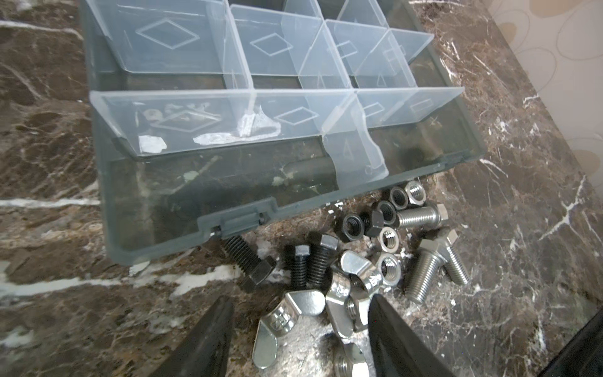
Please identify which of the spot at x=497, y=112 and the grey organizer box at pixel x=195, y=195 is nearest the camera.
the grey organizer box at pixel x=195, y=195
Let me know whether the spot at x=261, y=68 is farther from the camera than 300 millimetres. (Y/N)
N
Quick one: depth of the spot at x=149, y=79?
159 millimetres
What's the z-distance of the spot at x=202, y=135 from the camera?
140 millimetres
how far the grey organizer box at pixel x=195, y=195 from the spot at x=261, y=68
119 millimetres
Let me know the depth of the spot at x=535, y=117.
401 millimetres
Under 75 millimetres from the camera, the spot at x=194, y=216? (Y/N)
N
